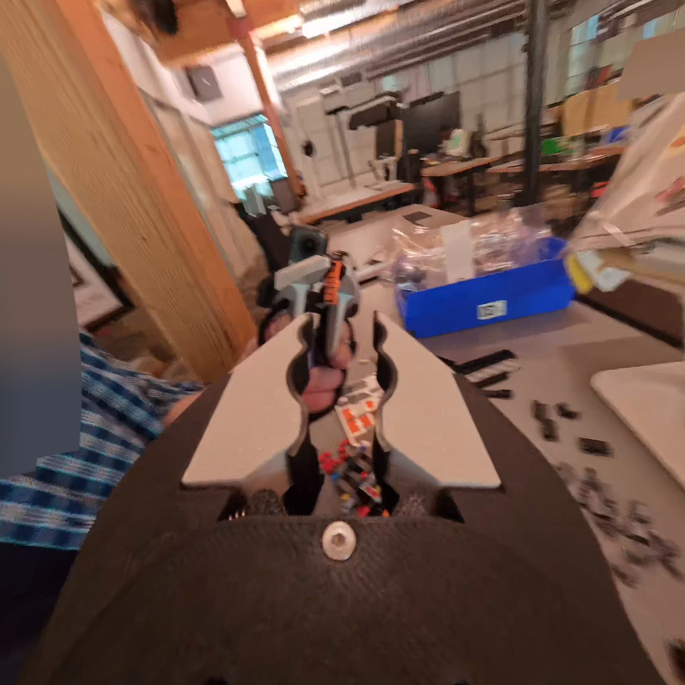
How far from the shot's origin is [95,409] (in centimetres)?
26.8

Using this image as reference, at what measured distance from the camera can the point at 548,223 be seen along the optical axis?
118.67 inches

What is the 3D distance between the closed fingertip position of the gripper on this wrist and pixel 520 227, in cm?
40.2

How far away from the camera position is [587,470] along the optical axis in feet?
0.909

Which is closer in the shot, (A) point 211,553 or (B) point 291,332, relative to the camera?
(A) point 211,553

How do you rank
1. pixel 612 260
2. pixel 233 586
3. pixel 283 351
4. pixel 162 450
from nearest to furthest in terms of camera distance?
pixel 233 586 < pixel 162 450 < pixel 283 351 < pixel 612 260

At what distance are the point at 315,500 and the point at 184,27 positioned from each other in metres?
5.908

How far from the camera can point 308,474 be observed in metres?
0.342

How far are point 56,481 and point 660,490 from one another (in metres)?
0.497

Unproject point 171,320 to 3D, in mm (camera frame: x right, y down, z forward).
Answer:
(-439, -55, 735)

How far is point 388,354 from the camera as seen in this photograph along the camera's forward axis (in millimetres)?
102

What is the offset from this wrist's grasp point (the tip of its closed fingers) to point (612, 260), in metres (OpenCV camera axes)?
(0.272, -0.067, 0.138)

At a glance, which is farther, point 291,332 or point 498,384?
point 498,384

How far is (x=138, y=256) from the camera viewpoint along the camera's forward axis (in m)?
0.652

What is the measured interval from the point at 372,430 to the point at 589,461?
23.1 centimetres

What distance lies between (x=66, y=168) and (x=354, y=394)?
70.8 centimetres

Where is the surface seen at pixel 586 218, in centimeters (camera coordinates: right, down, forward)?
(30.9, -15.7, 36.4)

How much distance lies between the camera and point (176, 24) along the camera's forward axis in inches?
144.98

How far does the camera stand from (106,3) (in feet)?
9.435

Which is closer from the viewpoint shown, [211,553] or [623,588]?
[211,553]

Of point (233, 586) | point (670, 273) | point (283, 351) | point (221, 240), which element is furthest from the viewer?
point (221, 240)

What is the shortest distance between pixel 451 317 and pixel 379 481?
326 millimetres

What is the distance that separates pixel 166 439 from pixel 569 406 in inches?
16.46

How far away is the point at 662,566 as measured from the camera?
0.212 m

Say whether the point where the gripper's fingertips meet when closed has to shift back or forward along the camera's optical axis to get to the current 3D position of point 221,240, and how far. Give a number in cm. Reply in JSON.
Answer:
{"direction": "forward", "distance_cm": 427.9}

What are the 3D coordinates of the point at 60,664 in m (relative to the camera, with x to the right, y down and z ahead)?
(-0.039, 0.045, 0.040)

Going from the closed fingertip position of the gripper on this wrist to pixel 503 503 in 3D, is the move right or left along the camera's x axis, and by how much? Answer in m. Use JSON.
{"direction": "right", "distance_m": 0.032}
